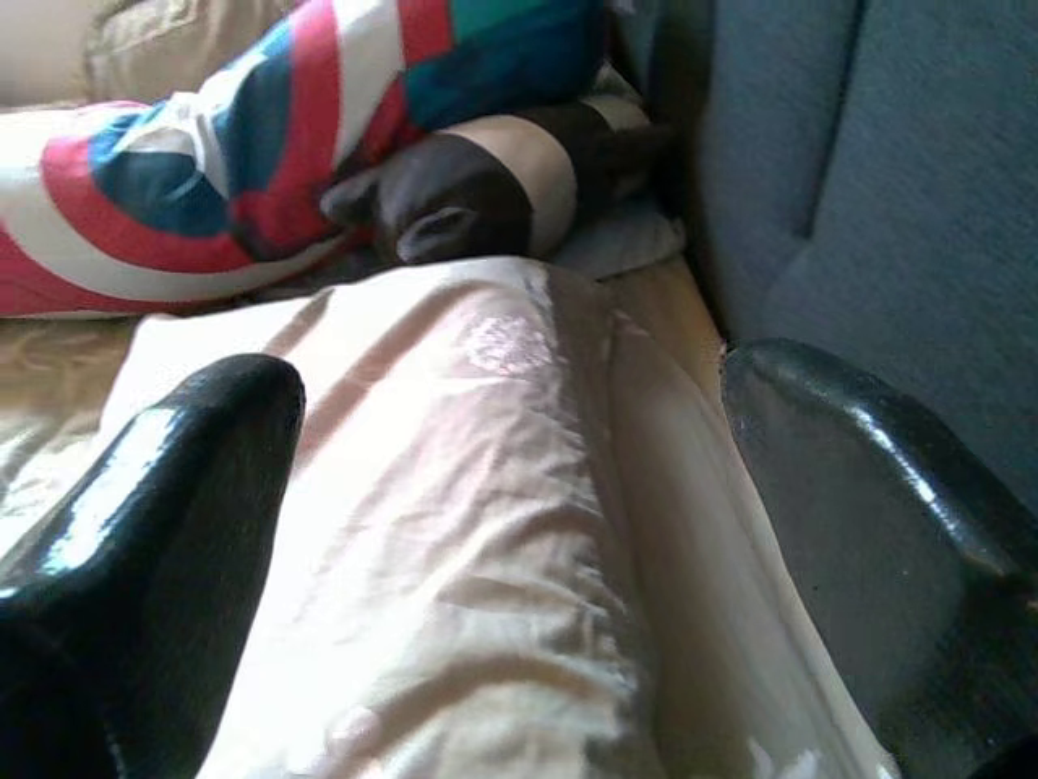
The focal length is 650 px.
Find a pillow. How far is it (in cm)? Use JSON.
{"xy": [495, 185], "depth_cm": 54.0}
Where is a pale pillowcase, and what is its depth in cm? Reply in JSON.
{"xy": [153, 49], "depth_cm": 106.6}
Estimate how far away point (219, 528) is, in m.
0.070
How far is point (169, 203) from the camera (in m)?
0.593
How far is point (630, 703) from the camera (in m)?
0.277
